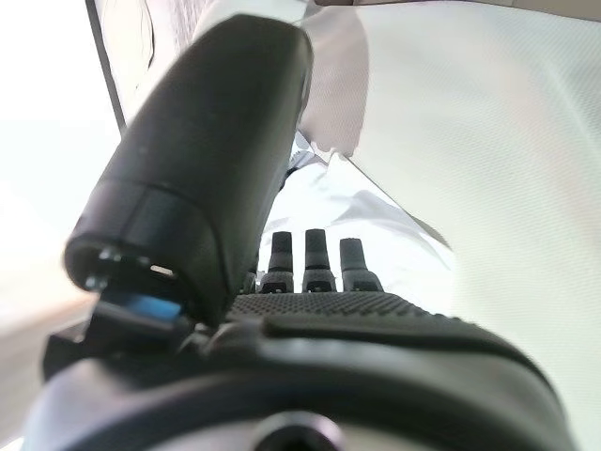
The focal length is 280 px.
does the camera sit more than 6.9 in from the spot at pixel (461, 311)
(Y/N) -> Y
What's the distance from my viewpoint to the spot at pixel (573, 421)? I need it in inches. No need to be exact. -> 11 in
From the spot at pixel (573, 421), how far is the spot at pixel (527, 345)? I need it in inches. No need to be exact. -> 3 in
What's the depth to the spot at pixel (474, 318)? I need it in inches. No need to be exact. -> 13 in
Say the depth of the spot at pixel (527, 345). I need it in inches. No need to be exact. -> 12 in
